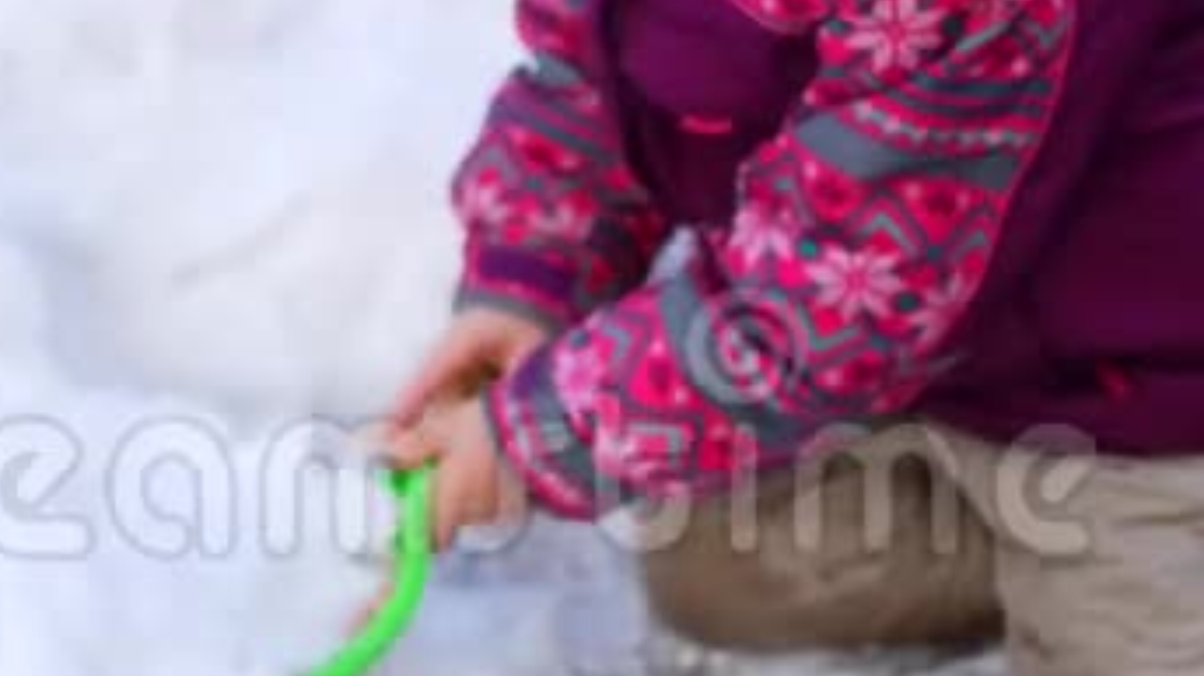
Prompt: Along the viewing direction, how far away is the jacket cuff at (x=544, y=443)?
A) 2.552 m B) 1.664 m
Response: B

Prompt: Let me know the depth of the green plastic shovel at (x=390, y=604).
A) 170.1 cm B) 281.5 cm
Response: A

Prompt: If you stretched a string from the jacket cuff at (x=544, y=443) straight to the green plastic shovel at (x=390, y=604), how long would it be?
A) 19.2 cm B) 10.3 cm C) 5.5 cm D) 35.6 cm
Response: B

